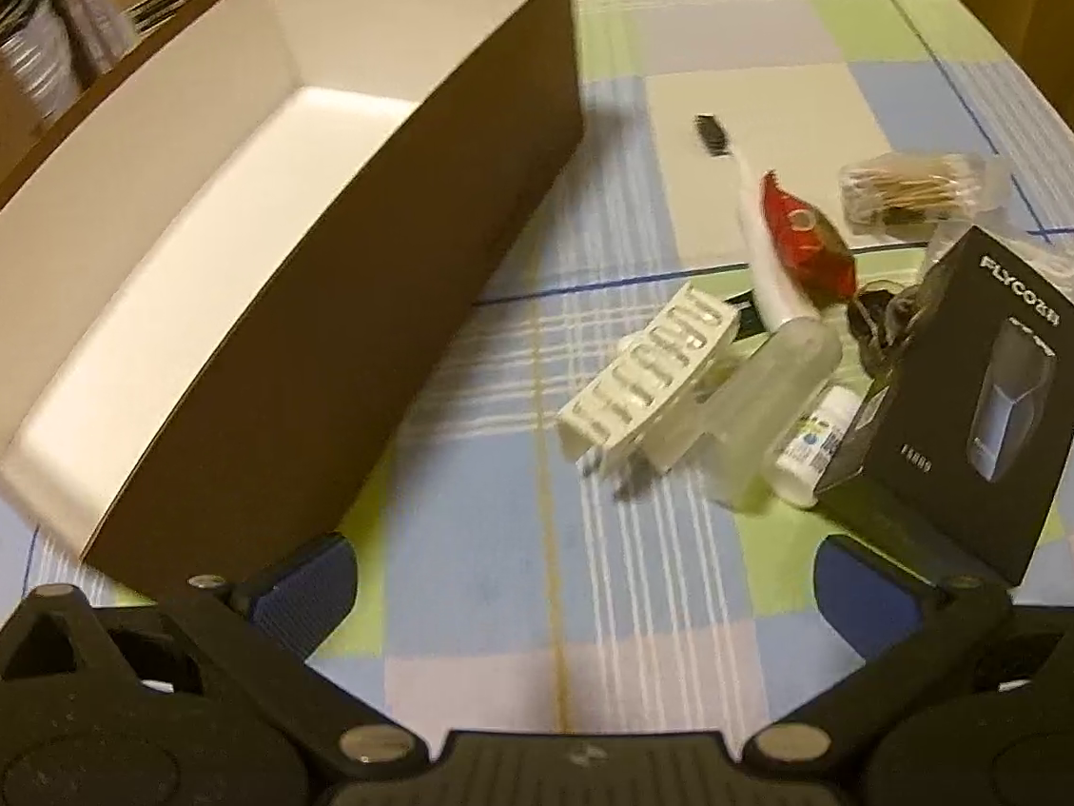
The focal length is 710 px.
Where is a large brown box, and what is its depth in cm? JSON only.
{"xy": [187, 324], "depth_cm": 36.3}
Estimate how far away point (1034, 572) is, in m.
0.255
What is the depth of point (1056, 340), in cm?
25.2
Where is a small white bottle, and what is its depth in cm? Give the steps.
Position in the image: (810, 449)
Endpoints: (784, 500), (837, 385)
Apparent size = √((837 − 784)² + (500 − 385)²) = 127 px
Actual size ≈ 5.2 cm
Depth = focal length × actual size ÷ apparent size = 710 × 5.2 ÷ 127 = 29.1 cm
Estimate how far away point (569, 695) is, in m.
0.246
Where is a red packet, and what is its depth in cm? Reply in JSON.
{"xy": [816, 256], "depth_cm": 30.5}
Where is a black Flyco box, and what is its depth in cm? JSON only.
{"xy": [948, 462], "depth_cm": 22.9}
